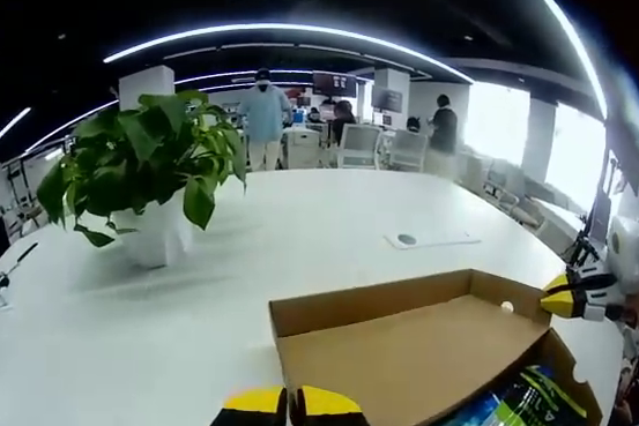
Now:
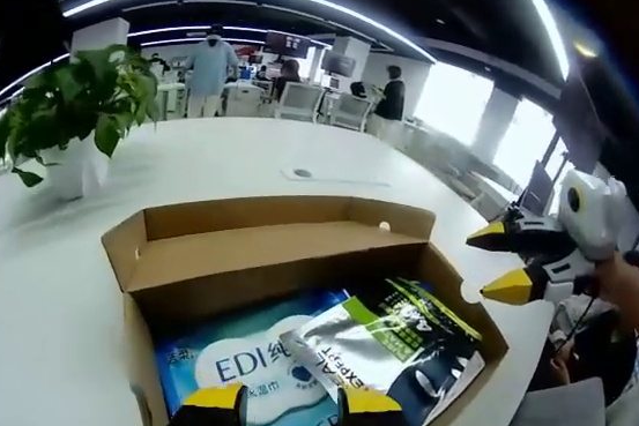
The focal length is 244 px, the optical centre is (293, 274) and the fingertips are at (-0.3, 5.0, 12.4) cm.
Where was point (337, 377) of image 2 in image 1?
out of view
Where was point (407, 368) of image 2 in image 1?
out of view
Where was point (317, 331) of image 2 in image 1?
out of view
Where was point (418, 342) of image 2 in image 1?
out of view
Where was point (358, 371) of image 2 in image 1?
out of view
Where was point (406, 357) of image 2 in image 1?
out of view
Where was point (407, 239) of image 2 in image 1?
[535, 328]
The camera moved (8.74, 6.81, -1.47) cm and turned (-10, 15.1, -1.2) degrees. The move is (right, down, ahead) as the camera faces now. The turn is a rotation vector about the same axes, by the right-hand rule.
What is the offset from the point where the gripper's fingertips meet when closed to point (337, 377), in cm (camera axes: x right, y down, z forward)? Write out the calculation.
In image 1: out of view, so can't triangulate
Estimated depth ≈ 15.3 cm
Right of the camera ≈ 3.0 cm
Down from the camera ≈ 6.9 cm
From the fingertips = (right, down, depth) - fingertips = (3.0, 6.9, 15.3) - (-0.3, 5.0, 12.4) = (3.3, 1.9, 2.9) cm
Between the fingers? no
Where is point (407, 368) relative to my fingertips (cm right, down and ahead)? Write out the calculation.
In image 1: out of view, so can't triangulate
Estimated depth ≈ 15.6 cm
Right of the camera ≈ 8.4 cm
Down from the camera ≈ 6.9 cm
From the fingertips = (right, down, depth) - fingertips = (8.4, 6.9, 15.6) - (-0.3, 5.0, 12.4) = (8.7, 1.9, 3.2) cm
Between the fingers? no
